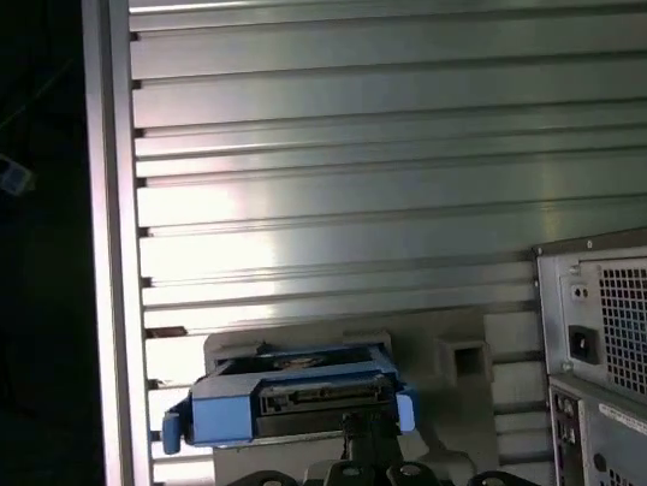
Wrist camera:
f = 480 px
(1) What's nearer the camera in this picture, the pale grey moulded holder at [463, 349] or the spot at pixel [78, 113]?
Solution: The pale grey moulded holder at [463, 349], it seems.
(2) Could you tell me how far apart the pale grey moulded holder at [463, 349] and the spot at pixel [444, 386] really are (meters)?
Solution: Approximately 0.041 m.
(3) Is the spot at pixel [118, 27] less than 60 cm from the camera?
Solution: Yep
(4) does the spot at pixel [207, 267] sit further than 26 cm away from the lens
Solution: Yep
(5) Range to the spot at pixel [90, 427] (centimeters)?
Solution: The spot at pixel [90, 427] sits about 116.8 cm away.
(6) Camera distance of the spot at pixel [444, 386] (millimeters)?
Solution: Looks like 362 mm.
